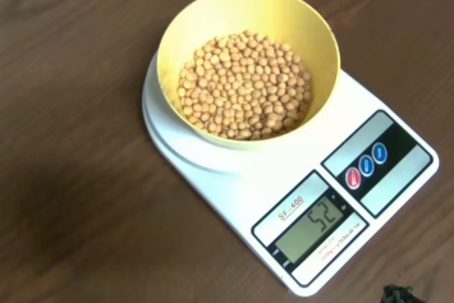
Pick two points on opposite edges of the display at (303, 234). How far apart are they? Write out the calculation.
True span ≈ 5.1 cm
Edge pixels: (285, 253), (333, 205)
Span in the image = √((333 − 285)² + (253 − 205)²) = 68 px
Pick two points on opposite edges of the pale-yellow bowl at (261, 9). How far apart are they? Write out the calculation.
True span ≈ 11.9 cm
Edge pixels: (182, 10), (312, 118)
Span in the image = √((312 − 182)² + (118 − 10)²) = 169 px
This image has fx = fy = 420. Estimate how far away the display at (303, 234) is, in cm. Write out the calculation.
Distance from the camera = focal length × true span / span in the image = 420 × 5.1 / 68 = 31.5 cm
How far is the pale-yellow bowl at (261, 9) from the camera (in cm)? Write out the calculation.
Distance from the camera = focal length × true span / span in the image = 420 × 11.9 / 169 = 29.6 cm
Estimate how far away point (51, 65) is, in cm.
38.7
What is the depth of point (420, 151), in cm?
30.9
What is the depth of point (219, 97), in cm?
30.8
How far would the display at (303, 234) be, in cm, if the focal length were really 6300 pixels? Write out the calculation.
Distance from the camera = focal length × true span / span in the image = 6300 × 5.1 / 68 = 472.5 cm
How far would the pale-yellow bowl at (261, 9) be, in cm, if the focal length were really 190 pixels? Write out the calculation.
Distance from the camera = focal length × true span / span in the image = 190 × 11.9 / 169 = 13.4 cm
